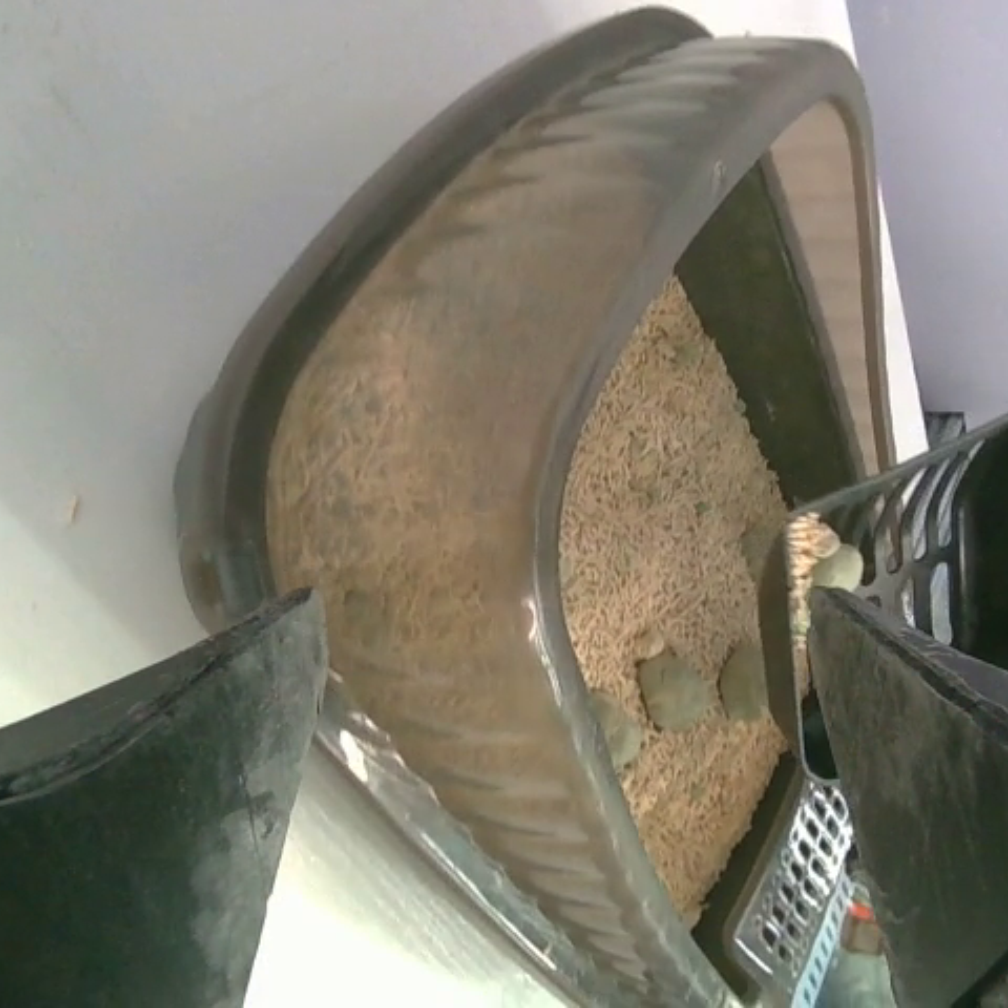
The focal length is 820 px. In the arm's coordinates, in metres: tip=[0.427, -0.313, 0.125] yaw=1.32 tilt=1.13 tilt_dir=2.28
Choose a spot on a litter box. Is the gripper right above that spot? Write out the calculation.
Litter box: pixel (647, 148)
Going straight down, the gripper lands at: (543, 604)
Error right in the picture ≈ 0.032 m
Error up in the picture ≈ 0.093 m
Picture right, in the arm's axes = (cos(yaw), sin(yaw)) = (cos(1.32), sin(1.32)) = (0.248, 0.969)
Picture up, in the arm's axes = (-sin(yaw), cos(yaw)) = (-0.969, 0.248)
Move = error right × picture right + error up × picture up = 0.032 × (0.248, 0.969) + 0.093 × (-0.969, 0.248) = (-0.082, 0.054) m
Goal = tip + move = (0.427, -0.313) + (-0.082, 0.054) = (0.345, -0.259) m
Length of the move = √((-0.082)² + 0.054²) = 0.098 m
Lined up (within 0.02 m)? 0.098 ≥ 0.02, so no
